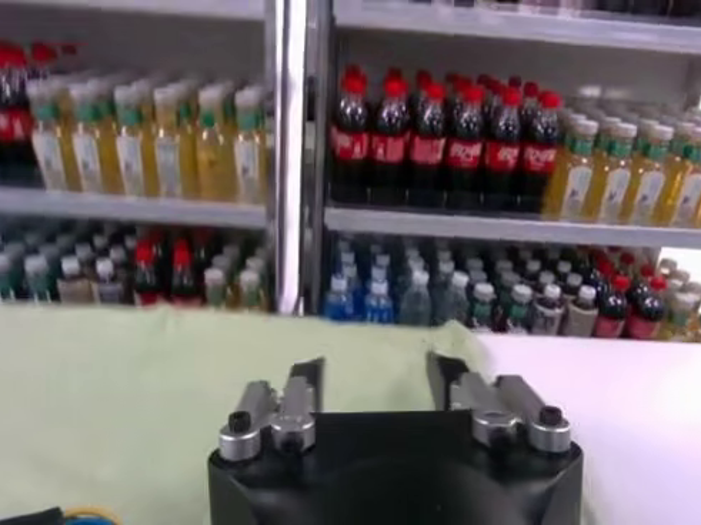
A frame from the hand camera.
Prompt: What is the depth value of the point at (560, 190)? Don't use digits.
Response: nine hundred millimetres

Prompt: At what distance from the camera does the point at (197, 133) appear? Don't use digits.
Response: eight hundred eighty-one millimetres

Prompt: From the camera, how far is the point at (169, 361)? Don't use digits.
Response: three hundred twenty-nine millimetres

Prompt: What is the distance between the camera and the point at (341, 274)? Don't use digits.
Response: one thousand three millimetres

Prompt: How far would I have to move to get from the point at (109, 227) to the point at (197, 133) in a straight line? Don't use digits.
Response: four hundred sixteen millimetres

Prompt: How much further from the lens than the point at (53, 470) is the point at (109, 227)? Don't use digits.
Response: eight hundred ninety-two millimetres

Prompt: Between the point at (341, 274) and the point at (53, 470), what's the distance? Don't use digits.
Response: seven hundred seventy-seven millimetres

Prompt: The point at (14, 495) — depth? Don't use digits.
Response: two hundred twenty-nine millimetres

